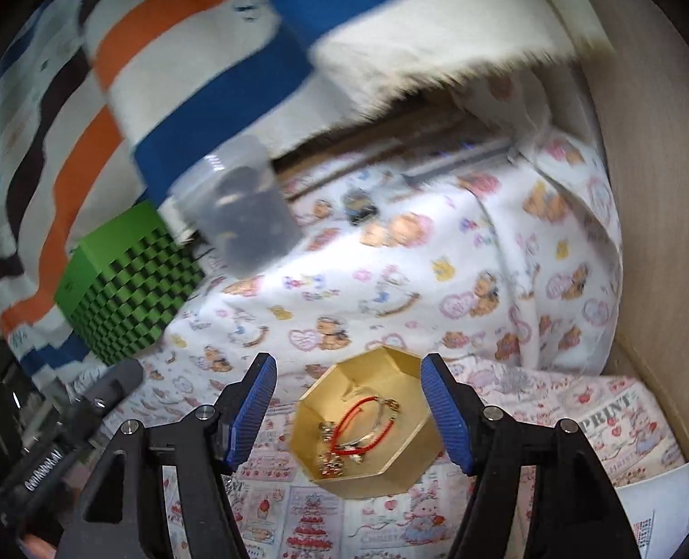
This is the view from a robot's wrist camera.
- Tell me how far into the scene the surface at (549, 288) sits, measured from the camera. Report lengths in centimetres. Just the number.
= 18.5
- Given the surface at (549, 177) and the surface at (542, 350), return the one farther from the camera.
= surface at (542, 350)
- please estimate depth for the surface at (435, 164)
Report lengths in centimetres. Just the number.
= 19.1
